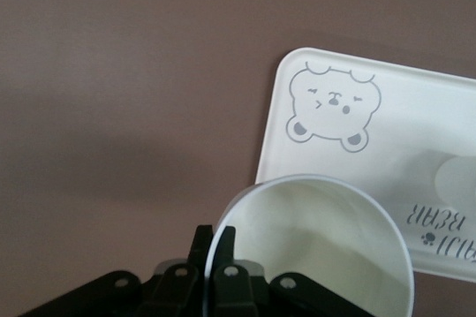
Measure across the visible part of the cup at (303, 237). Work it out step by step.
True size ≈ 8.1 cm
Opposite edges: (223, 216), (411, 266)
Apparent size = √((411 − 223)² + (266 − 216)²) = 195 px
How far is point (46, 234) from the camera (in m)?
0.40
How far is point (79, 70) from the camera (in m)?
0.39
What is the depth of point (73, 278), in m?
0.40
